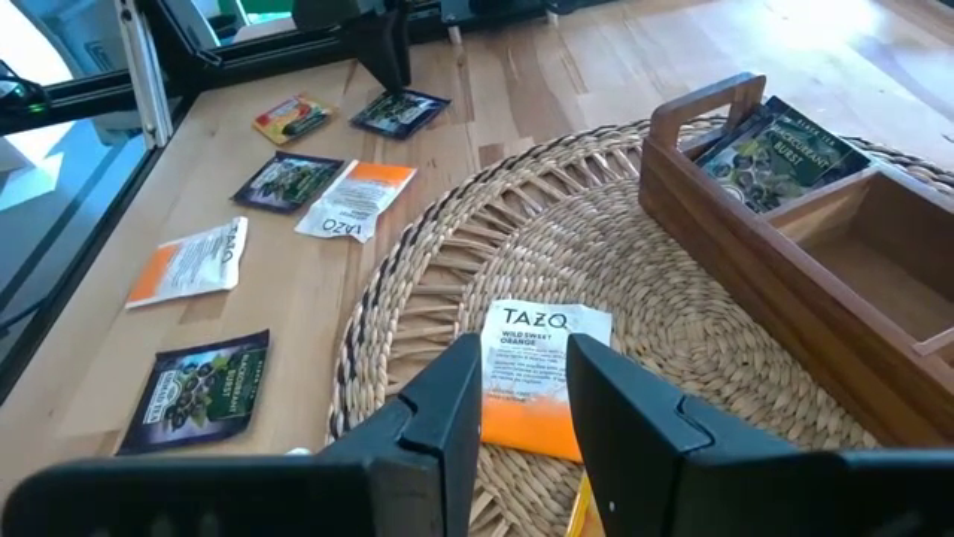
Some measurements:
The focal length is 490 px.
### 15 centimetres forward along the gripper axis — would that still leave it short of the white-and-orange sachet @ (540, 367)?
No.

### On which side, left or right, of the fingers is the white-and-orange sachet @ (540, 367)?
Right, I think.

